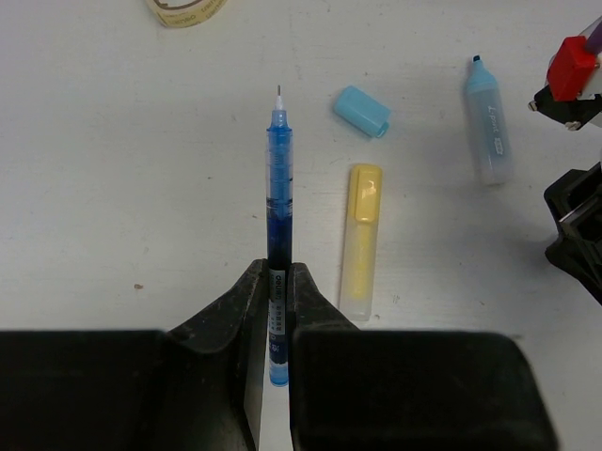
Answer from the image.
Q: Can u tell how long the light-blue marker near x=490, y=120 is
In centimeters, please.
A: Along its longest axis, the light-blue marker near x=490, y=120 measures 10.4 cm.
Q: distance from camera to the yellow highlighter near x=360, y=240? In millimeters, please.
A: The yellow highlighter near x=360, y=240 has a depth from the camera of 273 mm.
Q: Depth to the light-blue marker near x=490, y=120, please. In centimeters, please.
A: The depth of the light-blue marker near x=490, y=120 is 28.0 cm.
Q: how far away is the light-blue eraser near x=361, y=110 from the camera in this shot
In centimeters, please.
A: The distance from the camera to the light-blue eraser near x=361, y=110 is 27.8 cm.
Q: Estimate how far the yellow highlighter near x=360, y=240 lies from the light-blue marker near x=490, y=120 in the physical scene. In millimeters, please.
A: As the crow flies, the light-blue marker near x=490, y=120 to the yellow highlighter near x=360, y=240 is 136 mm.
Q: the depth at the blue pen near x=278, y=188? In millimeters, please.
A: The camera sees the blue pen near x=278, y=188 at a depth of 130 mm.
